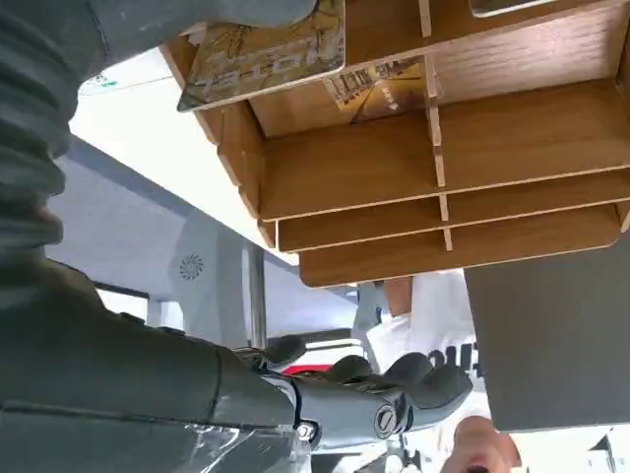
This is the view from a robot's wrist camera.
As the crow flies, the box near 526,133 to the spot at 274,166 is 13 cm.
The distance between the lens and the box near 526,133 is 21 cm.
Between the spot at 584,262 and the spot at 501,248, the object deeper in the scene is the spot at 584,262.
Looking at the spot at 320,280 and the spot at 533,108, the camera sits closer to the spot at 533,108.
